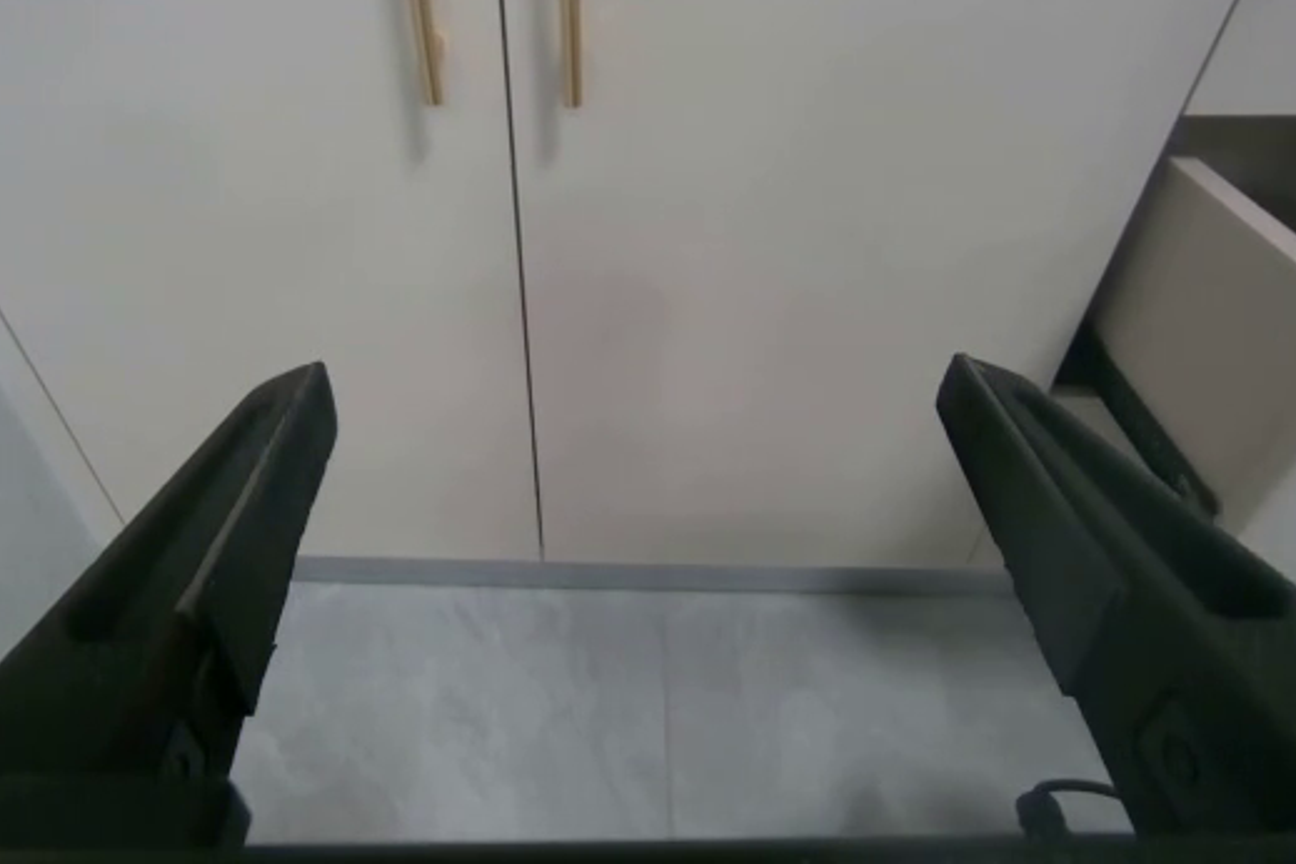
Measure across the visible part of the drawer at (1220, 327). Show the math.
Actual size ≈ 12.2 cm
Edges: (1156, 412), (1292, 234)
Size in pixels = √((1292 − 1156)² + (412 − 234)²) = 224 px
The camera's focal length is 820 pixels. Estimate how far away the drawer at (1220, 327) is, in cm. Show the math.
Distance = focal length × actual size / size in pixels = 820 × 12.2 / 224 = 44.7 cm
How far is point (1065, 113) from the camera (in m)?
0.46
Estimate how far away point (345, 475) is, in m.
0.68
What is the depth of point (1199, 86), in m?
0.45
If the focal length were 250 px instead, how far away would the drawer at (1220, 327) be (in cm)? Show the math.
Distance = focal length × actual size / size in pixels = 250 × 12.2 / 224 = 13.6 cm
